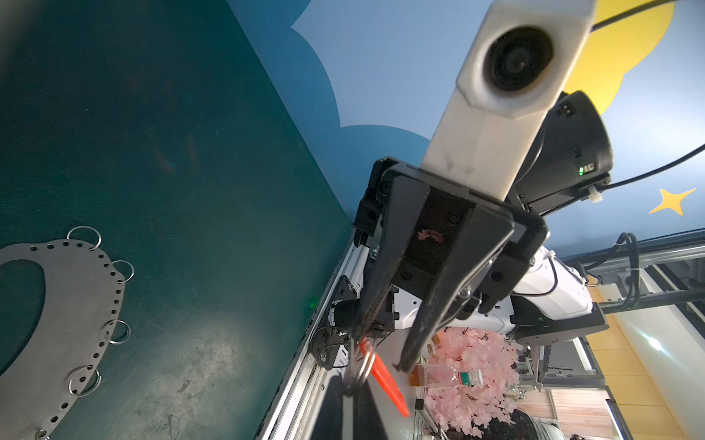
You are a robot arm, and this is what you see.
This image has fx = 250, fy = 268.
<question>Pixel x=466, y=392 or pixel x=74, y=136, farther from camera?</question>
<answer>pixel x=466, y=392</answer>
<question>which is deeper pixel x=248, y=304 or pixel x=503, y=57</question>
<answer>pixel x=248, y=304</answer>
<question>What is the depth value of pixel x=454, y=172, in mm?</question>
<answer>~125 millimeters</answer>
